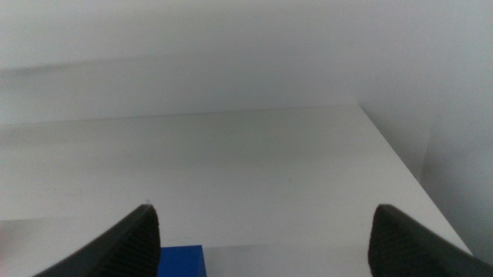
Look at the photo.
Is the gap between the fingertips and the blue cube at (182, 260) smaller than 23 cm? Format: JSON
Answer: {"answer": true}
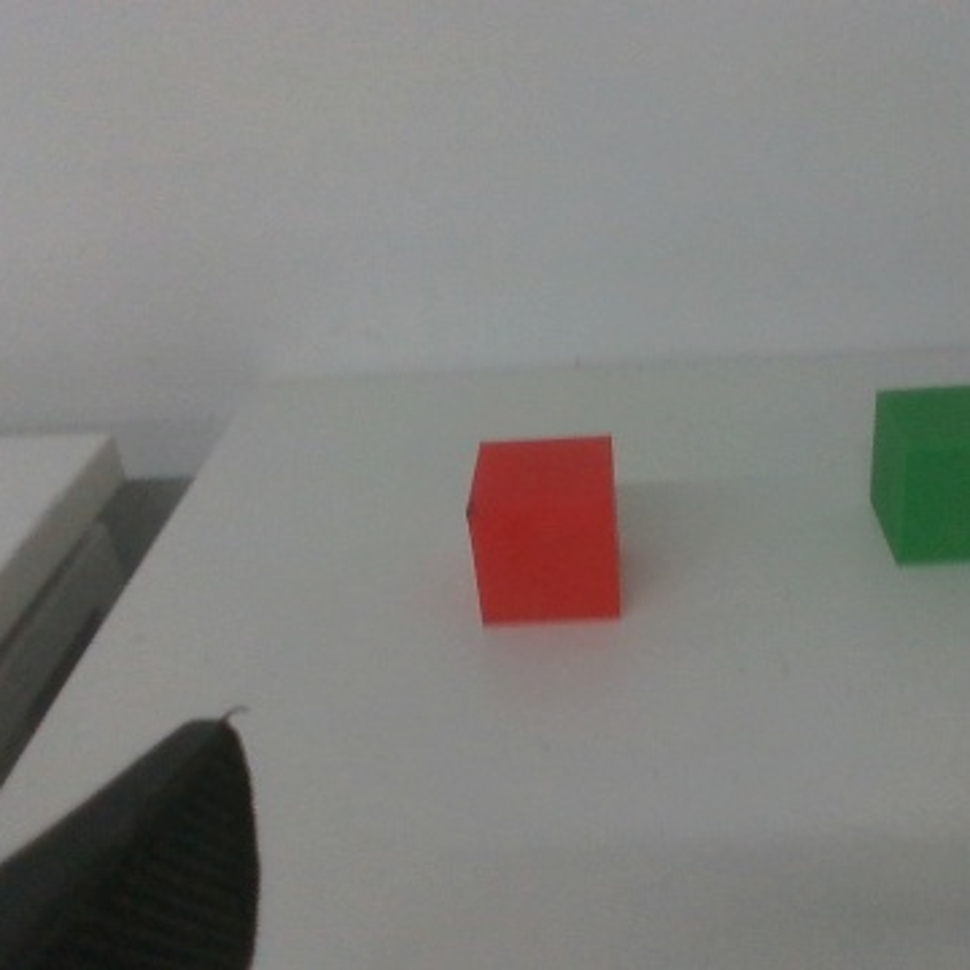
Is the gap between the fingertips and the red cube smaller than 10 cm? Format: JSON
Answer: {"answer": false}
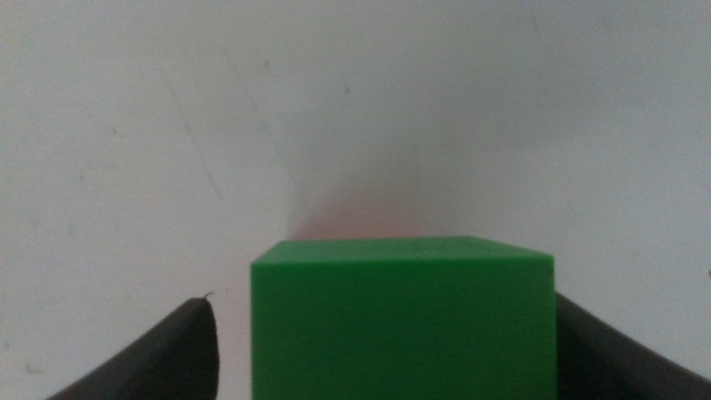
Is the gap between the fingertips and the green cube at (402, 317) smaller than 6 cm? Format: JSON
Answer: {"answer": true}
